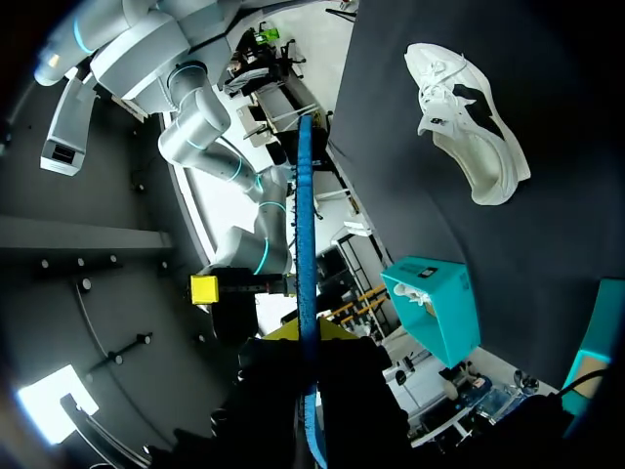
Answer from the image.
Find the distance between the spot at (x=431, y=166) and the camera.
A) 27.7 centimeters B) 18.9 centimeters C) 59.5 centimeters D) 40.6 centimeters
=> D
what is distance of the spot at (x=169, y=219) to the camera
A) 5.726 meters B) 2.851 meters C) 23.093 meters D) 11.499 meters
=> B
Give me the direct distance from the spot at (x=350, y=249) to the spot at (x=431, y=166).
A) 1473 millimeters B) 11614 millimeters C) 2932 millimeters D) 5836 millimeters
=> C
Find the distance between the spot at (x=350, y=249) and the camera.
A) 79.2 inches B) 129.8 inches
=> B
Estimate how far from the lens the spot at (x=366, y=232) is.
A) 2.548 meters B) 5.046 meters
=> A
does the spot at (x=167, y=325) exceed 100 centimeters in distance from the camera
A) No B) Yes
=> B
